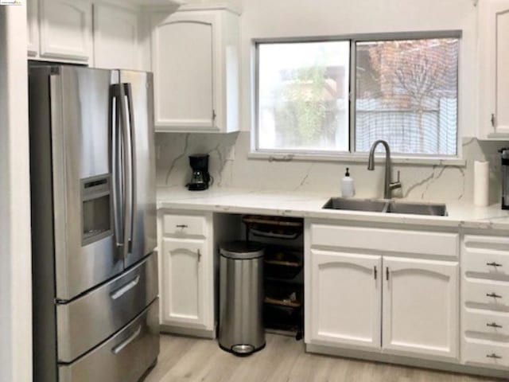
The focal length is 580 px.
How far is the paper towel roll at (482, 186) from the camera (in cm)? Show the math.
Edges: (481, 160), (481, 207)
True size ≈ 27.2 cm
Size in pixels = 207 − 160 = 47 px
Distance from the camera = focal length × true size ÷ size in pixels = 580 × 27.2 ÷ 47 = 335.7 cm
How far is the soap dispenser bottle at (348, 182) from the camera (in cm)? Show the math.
Edges: (348, 167), (348, 198)
True size ≈ 19.6 cm
Size in pixels = 198 − 167 = 31 px
Distance from the camera = focal length × true size ÷ size in pixels = 580 × 19.6 ÷ 31 = 366.7 cm
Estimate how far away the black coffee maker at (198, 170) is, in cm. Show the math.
Edges: (198, 153), (198, 190)
True size ≈ 25.9 cm
Size in pixels = 190 − 153 = 37 px
Distance from the camera = focal length × true size ÷ size in pixels = 580 × 25.9 ÷ 37 = 406.0 cm
